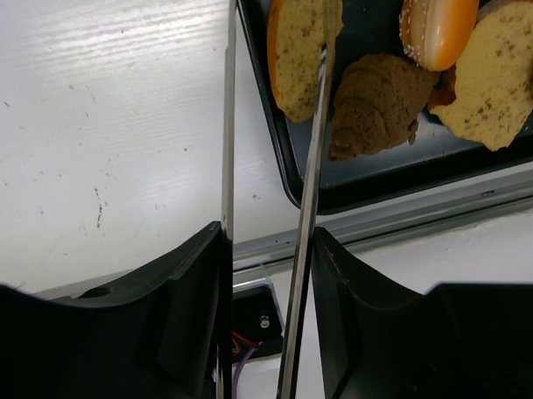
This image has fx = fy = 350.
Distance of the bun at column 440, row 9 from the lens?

approx. 8.6 in

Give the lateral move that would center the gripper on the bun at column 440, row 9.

4.2 in to the right

